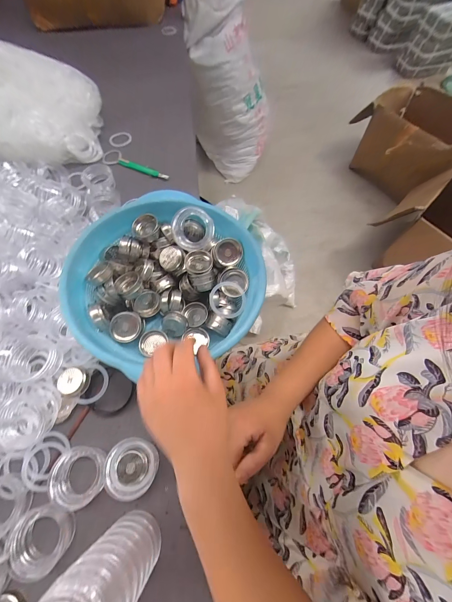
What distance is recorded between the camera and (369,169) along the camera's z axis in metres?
1.403

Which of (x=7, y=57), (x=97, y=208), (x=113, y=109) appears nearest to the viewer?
(x=97, y=208)

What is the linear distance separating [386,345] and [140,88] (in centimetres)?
146.0

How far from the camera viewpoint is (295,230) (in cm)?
136.6

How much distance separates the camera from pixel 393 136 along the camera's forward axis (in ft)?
4.315

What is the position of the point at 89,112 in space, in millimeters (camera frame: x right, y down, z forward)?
(-346, -480, 630)

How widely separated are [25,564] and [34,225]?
48.0 cm

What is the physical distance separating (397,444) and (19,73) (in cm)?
96.6

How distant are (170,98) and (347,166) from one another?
44.69 inches

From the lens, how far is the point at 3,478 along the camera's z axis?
33.6 centimetres

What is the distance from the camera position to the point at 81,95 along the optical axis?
2.025ft

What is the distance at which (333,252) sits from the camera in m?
1.339

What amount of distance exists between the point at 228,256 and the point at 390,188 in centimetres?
140.3

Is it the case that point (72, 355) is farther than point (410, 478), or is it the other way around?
point (72, 355)

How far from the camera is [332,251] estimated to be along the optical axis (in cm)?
134.1

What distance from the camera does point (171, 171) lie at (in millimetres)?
1557

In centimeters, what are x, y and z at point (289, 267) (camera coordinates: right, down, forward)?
(30.2, -16.0, 117.4)

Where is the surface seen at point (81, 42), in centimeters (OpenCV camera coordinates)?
(-56.9, -102.1, 97.5)

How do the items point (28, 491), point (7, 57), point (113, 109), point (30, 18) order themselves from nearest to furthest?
point (28, 491) < point (7, 57) < point (30, 18) < point (113, 109)

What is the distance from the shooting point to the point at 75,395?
376mm

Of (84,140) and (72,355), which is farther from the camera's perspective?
(84,140)

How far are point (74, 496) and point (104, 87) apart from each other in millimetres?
1513

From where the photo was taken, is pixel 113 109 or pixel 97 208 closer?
pixel 97 208
